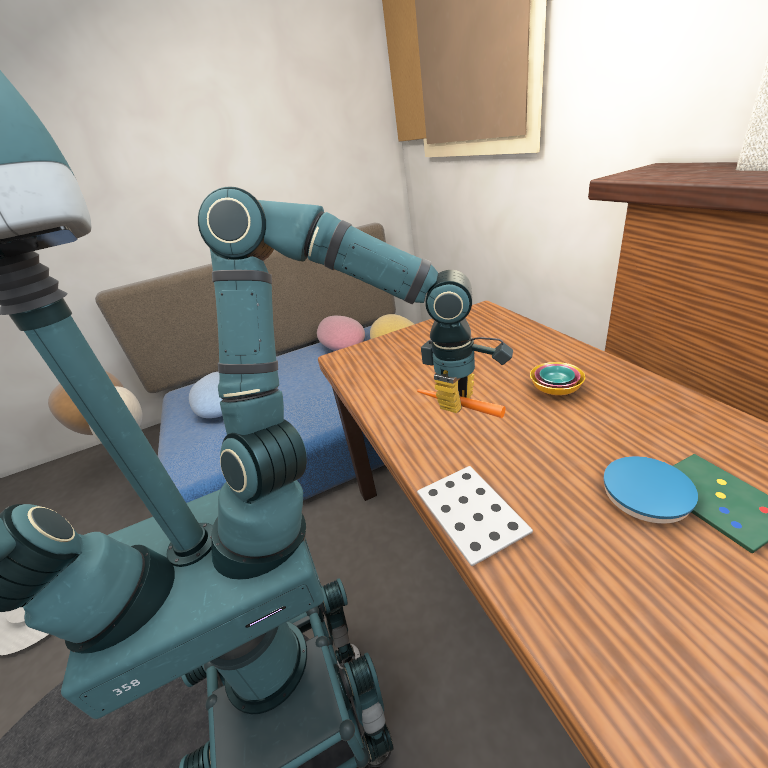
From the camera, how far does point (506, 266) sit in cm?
217.9

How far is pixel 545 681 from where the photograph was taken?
60.4 centimetres

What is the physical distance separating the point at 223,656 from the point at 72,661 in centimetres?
27.9

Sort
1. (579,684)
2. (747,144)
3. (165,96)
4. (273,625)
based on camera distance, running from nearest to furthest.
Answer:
(579,684)
(273,625)
(747,144)
(165,96)

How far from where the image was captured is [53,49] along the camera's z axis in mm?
1911

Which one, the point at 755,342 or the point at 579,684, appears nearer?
the point at 579,684

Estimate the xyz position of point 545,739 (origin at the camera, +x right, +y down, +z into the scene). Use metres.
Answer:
(0.463, 1.018, 1.143)

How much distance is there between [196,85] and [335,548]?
2.528 meters

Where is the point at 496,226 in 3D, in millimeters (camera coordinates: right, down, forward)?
(604, -845, 2142)

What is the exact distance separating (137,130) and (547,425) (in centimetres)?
255.5

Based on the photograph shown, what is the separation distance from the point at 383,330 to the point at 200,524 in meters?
1.796

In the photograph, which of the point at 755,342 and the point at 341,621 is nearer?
the point at 755,342

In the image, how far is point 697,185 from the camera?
3.234 ft

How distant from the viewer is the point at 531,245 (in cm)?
195.5

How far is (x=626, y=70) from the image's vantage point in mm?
1301

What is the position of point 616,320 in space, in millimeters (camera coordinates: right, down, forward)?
(808, -221, 1388)

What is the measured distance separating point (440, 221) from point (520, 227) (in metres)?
0.776

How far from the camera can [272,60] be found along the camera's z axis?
2.262 meters

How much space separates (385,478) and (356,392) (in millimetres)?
885

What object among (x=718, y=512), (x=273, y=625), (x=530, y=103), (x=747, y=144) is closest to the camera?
(x=273, y=625)

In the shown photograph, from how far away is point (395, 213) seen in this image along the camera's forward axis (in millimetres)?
2936

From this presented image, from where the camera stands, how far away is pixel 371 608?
60.44 inches

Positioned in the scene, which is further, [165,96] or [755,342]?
[165,96]
